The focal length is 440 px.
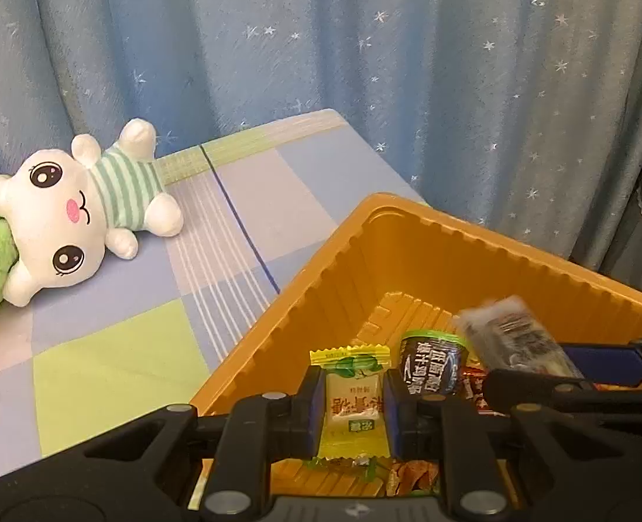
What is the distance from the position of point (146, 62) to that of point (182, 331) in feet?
1.32

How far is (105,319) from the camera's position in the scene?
330 millimetres

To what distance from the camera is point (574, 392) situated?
125 mm

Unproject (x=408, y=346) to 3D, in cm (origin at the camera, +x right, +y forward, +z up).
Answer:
(5.5, 26.6, -5.3)

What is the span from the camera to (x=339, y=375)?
0.15m

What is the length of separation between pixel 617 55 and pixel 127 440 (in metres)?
1.08

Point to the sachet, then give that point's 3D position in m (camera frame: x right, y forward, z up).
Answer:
(514, 337), at (0.086, 0.180, -0.034)

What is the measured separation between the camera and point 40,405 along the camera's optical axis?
0.28 meters

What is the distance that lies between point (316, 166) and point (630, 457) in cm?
42.0

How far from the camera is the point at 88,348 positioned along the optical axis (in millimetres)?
310

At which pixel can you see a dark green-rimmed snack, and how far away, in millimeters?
(431, 363), 253 millimeters

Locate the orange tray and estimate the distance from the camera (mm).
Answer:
(385, 257), 304 mm

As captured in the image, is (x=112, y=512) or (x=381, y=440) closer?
(x=112, y=512)

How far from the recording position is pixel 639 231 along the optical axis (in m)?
0.95

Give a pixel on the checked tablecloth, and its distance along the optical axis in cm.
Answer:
(105, 357), 30.5 cm

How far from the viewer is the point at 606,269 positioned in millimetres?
1132

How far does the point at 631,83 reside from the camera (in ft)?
2.61

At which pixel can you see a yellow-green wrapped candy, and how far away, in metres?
[351, 405], 0.148 metres

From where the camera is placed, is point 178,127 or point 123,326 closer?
point 123,326

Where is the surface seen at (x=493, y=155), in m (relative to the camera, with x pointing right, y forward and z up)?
(0.308, 0.733, 0.193)

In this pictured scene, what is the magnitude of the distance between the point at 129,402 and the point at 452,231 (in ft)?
0.82

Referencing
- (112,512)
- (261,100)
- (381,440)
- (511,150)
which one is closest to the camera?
(112,512)
